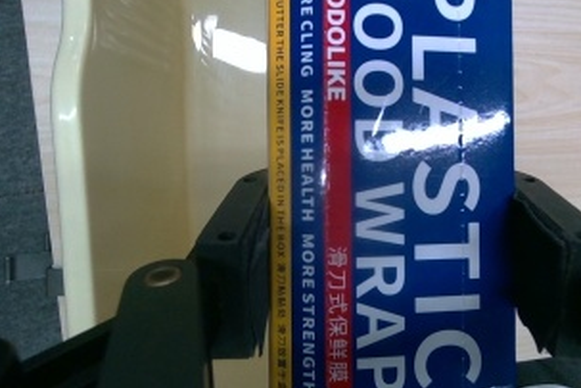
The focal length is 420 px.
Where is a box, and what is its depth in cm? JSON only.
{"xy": [390, 54], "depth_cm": 9.0}
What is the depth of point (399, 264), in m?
0.09
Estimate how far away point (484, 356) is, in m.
0.09
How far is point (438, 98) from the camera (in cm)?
9.1
